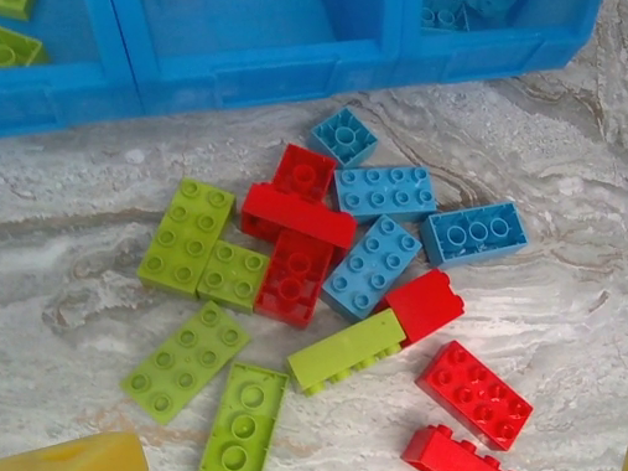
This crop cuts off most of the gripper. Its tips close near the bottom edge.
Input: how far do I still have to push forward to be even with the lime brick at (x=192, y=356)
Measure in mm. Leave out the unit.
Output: 146
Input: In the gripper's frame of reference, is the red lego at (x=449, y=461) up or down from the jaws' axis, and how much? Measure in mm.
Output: 127 down
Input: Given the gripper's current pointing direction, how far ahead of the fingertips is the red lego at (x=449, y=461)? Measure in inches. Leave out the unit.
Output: 4.8
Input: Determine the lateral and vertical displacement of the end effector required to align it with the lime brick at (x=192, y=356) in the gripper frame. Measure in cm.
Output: 10.1 to the left and 7.8 down
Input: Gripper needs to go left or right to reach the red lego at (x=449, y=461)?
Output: right
